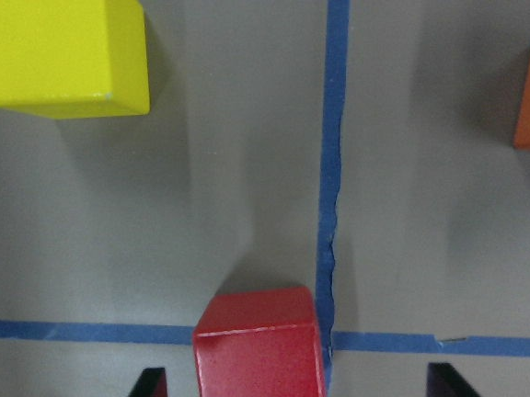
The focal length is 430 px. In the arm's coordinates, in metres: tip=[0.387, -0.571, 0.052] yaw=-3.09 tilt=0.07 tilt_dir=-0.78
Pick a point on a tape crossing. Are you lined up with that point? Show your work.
Tape crossing: pixel (335, 343)
Where the gripper would land: (293, 369)
Gap right in the picture ~ 0.022 m
Gap up in the picture ~ -0.006 m (as if seen from straight overhead; perspective puts the point's pixel above the landing spot)
Picture right, in the arm's axes = (cos(yaw), sin(yaw)) = (cos(-3.09), sin(-3.09)) = (-0.999, -0.052)
Picture up, in the arm's axes = (-sin(yaw), cos(yaw)) = (0.052, -0.999)
Move = gap right * picture right + gap up * picture up = 0.022 * (-0.999, -0.052) + (-0.006) * (0.052, -0.999) = (-0.022, 0.005) m
Goal = tip + move = (0.387, -0.571) + (-0.022, 0.005) = (0.365, -0.566) m
Length of the move = sqrt((-0.022)**2 + 0.005**2) = 0.023 m
Lined up (within 0.02 m)? 0.023 >= 0.02, so no
